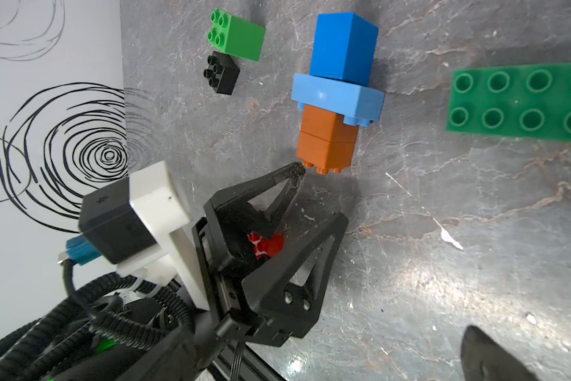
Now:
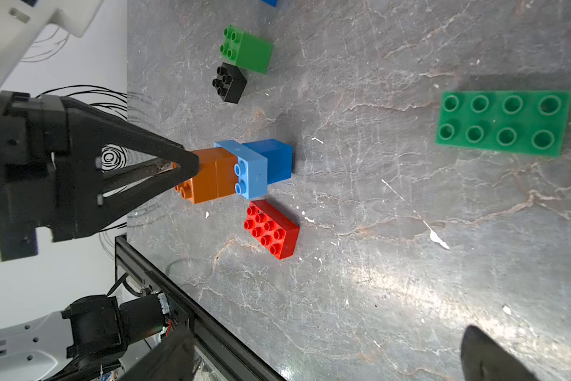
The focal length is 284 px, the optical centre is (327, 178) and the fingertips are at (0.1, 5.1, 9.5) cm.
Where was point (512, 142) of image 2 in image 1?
[539, 125]
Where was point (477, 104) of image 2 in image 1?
[496, 83]
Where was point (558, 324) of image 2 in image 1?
out of view
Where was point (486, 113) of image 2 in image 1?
[506, 92]
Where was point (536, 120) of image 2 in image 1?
[568, 98]
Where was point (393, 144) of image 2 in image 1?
[398, 132]
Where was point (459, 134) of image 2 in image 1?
[475, 119]
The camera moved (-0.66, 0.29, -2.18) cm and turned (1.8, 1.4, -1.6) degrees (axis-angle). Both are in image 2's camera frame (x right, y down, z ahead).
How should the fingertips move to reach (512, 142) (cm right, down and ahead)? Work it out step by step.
Match in image 1: (539, 125)
Lens distortion: small
Without the rotation = (539, 125) rotated by (-1.8, -1.4, 1.6) degrees = (529, 141)
Disparity in x = 529 − 512 = 17 px
Pixels from centre = 529 − 327 = 202 px
Depth = (focal length × move right − pixels from centre × move ahead) / disparity = (284 × (-0.66) − 202 × (-2.18)) / 17 = (-187.44 − (-440.36)) / 17 = 252.92 / 17 = 14.9 cm
Right of the camera = (x − centre x) × depth / focal length = (512 − 327) × 14.9 / 284 = 9.7 cm
Down from the camera = (y − centre y) × depth / focal length = (142 − 178) × 14.9 / 284 = -1.9 cm
From the fingertips = (right, down, depth) − fingertips = (9.7, -1.9, 14.9) − (0.1, 5.1, 9.5) = (9.6, -7.0, 5.4) cm
Would closing now pinch that exact spot? no
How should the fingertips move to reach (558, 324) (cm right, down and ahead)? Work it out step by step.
Match in image 1: out of view, so can't triangulate
Depth by eye ≈ 16.1 cm
Right of the camera ≈ 13.1 cm
Down from the camera ≈ 7.7 cm
From the fingertips = (right, down, depth) − fingertips = (13.1, 7.7, 16.1) − (0.1, 5.1, 9.5) = (13.0, 2.6, 6.6) cm
Would closing now pinch that exact spot? no
